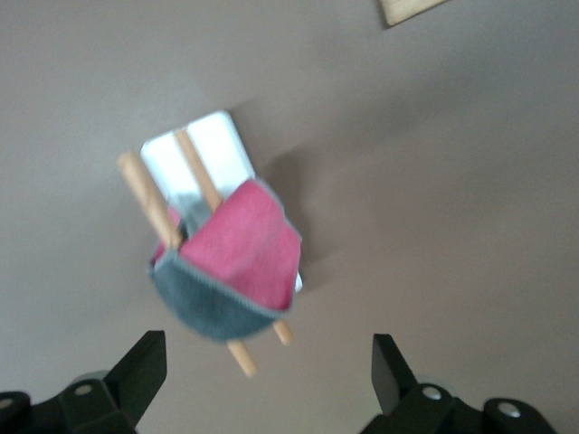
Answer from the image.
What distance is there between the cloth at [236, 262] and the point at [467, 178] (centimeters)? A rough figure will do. I get 29cm.
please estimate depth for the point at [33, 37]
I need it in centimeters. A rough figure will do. Roughly 35cm from the viewpoint.
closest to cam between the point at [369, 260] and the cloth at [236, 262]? That's the cloth at [236, 262].
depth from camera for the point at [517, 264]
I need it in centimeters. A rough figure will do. Around 46cm.
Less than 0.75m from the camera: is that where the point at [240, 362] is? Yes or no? yes
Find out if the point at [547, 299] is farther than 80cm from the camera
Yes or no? no
